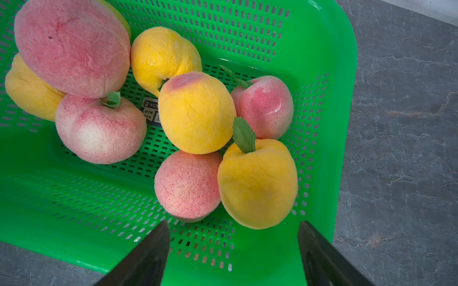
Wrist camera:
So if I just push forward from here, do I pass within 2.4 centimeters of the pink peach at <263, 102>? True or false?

False.

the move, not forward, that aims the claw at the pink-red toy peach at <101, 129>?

Left by 12.5 centimeters and up by 2.8 centimeters.

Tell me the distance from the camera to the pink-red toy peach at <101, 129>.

15.2 centimeters.

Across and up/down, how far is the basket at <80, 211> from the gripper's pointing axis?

Left by 14.1 centimeters and down by 3.3 centimeters.

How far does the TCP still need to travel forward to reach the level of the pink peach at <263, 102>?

9.3 centimeters.

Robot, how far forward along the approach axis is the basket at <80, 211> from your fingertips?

4.2 centimeters.

